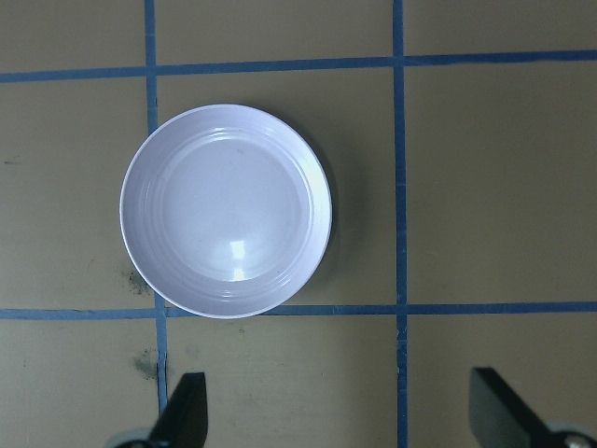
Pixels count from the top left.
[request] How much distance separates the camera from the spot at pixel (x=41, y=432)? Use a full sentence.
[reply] From where the picture was taken, the spot at pixel (x=41, y=432) is about 0.449 meters away.
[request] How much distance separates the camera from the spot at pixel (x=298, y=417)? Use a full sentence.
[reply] From where the picture was taken, the spot at pixel (x=298, y=417) is about 0.434 meters away.
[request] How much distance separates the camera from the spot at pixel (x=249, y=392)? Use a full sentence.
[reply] From where the picture was taken, the spot at pixel (x=249, y=392) is about 0.435 meters away.
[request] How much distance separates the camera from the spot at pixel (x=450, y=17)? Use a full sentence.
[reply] From where the picture was taken, the spot at pixel (x=450, y=17) is about 0.410 meters away.
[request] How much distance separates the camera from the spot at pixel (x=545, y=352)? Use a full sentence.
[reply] From where the picture was taken, the spot at pixel (x=545, y=352) is about 0.418 meters away.
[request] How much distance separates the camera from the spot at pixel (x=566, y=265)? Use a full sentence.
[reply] From where the picture was taken, the spot at pixel (x=566, y=265) is about 0.414 meters away.
